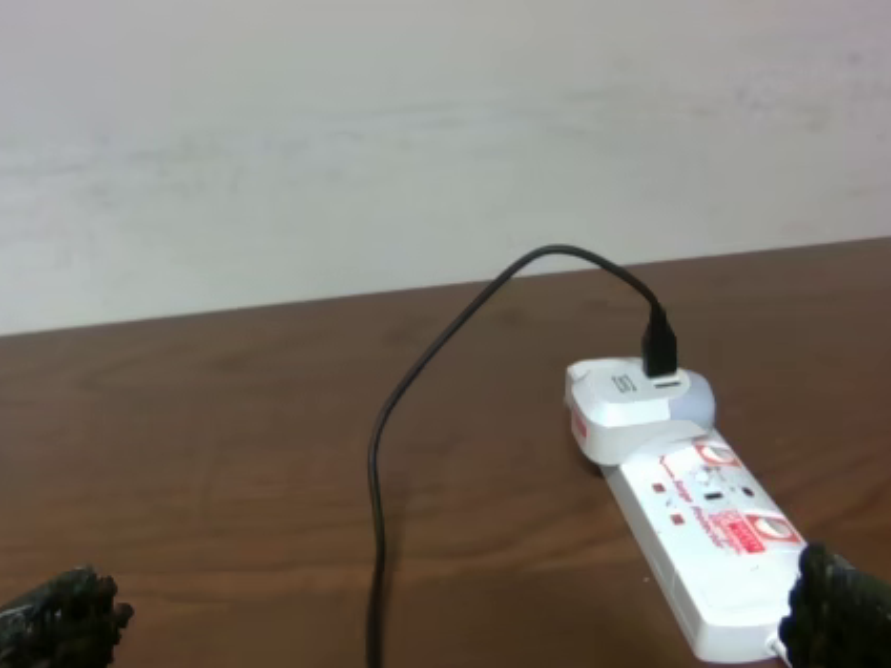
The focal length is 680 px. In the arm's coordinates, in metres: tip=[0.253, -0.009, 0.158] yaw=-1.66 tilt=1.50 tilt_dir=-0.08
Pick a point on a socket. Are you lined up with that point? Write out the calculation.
Socket: pixel (717, 532)
Spot straight below the gripper: below the picture
Gap right in the picture: about 0.109 m
Gap up in the picture: about 0.158 m
Picture right, in the arm's axes = (cos(yaw), sin(yaw)) = (cos(-1.66), sin(-1.66)) = (-0.089, -0.996)
Picture up, in the arm's axes = (-sin(yaw), cos(yaw)) = (0.996, -0.089)
Move = gap right * picture right + gap up * picture up = 0.109 * (-0.089, -0.996) + 0.158 * (0.996, -0.089) = (0.148, -0.123) m
Target = tip + move = (0.253, -0.009) + (0.148, -0.123) = (0.401, -0.132) m
Length of the move = sqrt(0.148^2 + (-0.123)^2) = 0.192 m
Lined up (within 0.02 m)? 0.192 >= 0.02, so no
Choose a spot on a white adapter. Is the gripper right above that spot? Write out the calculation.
White adapter: pixel (627, 406)
Spot straight below the gripper: below the picture
Gap right in the picture: about 0.084 m
Gap up in the picture: about 0.220 m
Picture right, in the arm's axes = (cos(yaw), sin(yaw)) = (cos(-1.66), sin(-1.66)) = (-0.089, -0.996)
Picture up, in the arm's axes = (-sin(yaw), cos(yaw)) = (0.996, -0.089)
Move = gap right * picture right + gap up * picture up = 0.084 * (-0.089, -0.996) + 0.220 * (0.996, -0.089) = (0.212, -0.103) m
Target = tip + move = (0.253, -0.009) + (0.212, -0.103) = (0.465, -0.112) m
Length of the move = sqrt(0.212^2 + (-0.103)^2) = 0.236 m
Lined up (within 0.02 m)? 0.236 >= 0.02, so no
